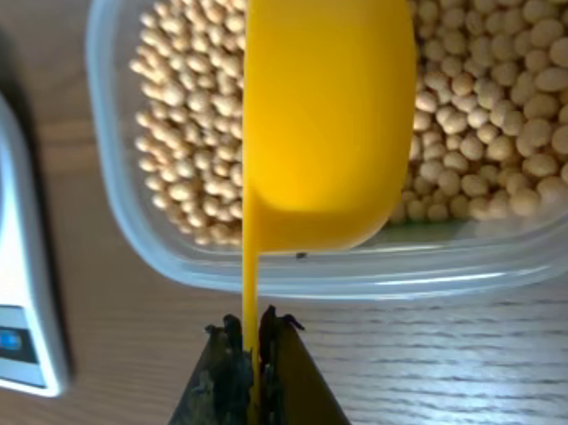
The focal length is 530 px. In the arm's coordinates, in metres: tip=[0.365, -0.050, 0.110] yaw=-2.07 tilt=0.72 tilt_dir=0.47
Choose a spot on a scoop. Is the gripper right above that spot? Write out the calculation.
Scoop: at (329, 69)
Where the gripper would land: (353, 311)
Error right in the image ≈ 0.012 m, after correcting for the viewing angle (in raw pixels, the point is left of the landing spot)
Error up in the image ≈ 0.055 m
Image right, in the arm's axes = (cos(yaw), sin(yaw)) = (cos(-2.07), sin(-2.07)) = (-0.479, -0.878)
Image up, in the arm's axes = (-sin(yaw), cos(yaw)) = (0.878, -0.479)
Move = error right × image right + error up × image up = 0.012 × (-0.479, -0.878) + 0.055 × (0.878, -0.479) = (0.043, -0.037) m
New position = tip + move = (0.365, -0.050) + (0.043, -0.037) = (0.408, -0.087) m
Distance to move = √(0.043² + (-0.037)²) = 0.057 m
Lined up (within 0.02 m)? 0.057 ≥ 0.02, so no
